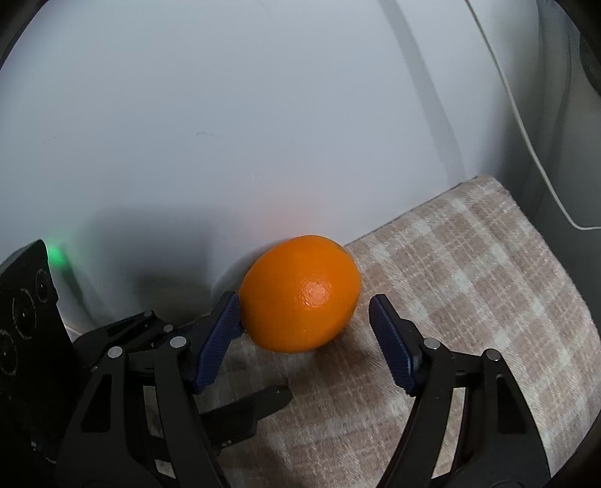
Confirm or deny: the orange is wider than 3 cm.
yes

